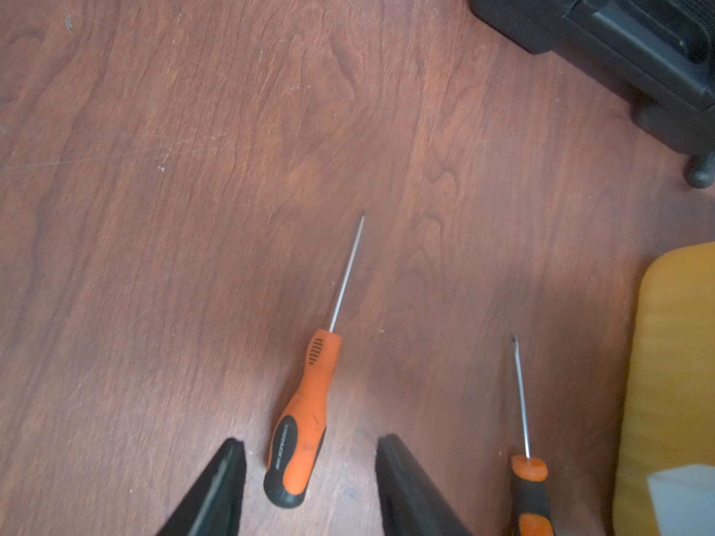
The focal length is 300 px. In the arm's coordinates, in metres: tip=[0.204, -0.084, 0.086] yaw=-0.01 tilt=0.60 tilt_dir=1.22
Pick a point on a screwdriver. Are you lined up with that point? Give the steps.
Screwdriver: at (300, 429)
Where the gripper would land if lowered straight down: (284, 383)
Gap right in the image ≈ 0.005 m
Gap up in the image ≈ -0.016 m
Image right, in the arm's axes = (cos(yaw), sin(yaw)) = (cos(-0.01), sin(-0.01)) = (1.000, -0.010)
Image up, in the arm's axes = (-sin(yaw), cos(yaw)) = (0.010, 1.000)
Move = gap right * image right + gap up * image up = 0.005 * (1.000, -0.010) + (-0.016) * (0.010, 1.000) = (0.005, -0.016) m
Target = tip + move = (0.204, -0.084) + (0.005, -0.016) = (0.209, -0.100) m
Length of the move = sqrt(0.005^2 + (-0.016)^2) = 0.017 m
Lined up (within 0.02 m)? 0.017 < 0.02, so yes
